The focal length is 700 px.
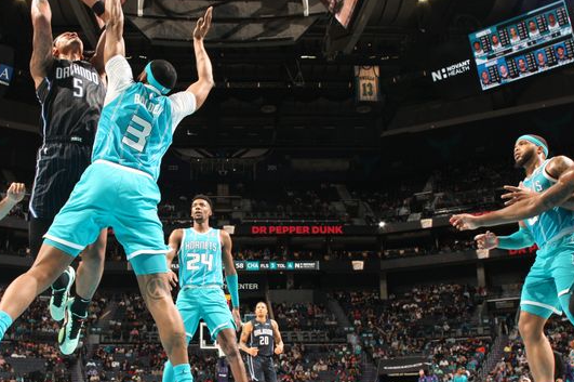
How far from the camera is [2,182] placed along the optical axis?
3687cm

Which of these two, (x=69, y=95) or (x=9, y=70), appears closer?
(x=69, y=95)

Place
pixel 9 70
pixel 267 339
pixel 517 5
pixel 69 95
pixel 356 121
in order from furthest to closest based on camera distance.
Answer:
pixel 356 121
pixel 517 5
pixel 9 70
pixel 267 339
pixel 69 95

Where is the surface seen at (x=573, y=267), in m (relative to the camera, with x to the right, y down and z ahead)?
(2.40, 0.64, 6.10)

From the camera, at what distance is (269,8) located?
19.7 metres

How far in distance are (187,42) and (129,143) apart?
1662cm

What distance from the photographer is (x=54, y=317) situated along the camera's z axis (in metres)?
5.78

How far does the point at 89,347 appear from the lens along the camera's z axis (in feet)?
107

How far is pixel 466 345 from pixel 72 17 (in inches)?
860

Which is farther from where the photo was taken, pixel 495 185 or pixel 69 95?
pixel 495 185

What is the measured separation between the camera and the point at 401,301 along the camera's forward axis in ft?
126

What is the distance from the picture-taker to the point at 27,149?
37.6m

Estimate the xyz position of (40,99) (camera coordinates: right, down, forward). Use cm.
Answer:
(-191, -71, 531)

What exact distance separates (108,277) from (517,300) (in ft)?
68.5

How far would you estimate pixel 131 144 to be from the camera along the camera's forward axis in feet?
14.4

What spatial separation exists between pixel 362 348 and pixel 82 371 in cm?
1318

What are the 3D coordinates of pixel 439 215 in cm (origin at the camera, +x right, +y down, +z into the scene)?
(793, 128, 3741)

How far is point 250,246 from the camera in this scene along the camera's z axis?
41.1 m

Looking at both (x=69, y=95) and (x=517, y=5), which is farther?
(x=517, y=5)

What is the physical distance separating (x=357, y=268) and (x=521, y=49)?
18028 mm

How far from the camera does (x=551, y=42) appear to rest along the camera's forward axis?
22.1 m

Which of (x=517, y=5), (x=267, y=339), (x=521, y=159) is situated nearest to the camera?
(x=521, y=159)

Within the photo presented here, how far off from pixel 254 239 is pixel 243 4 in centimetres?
2258
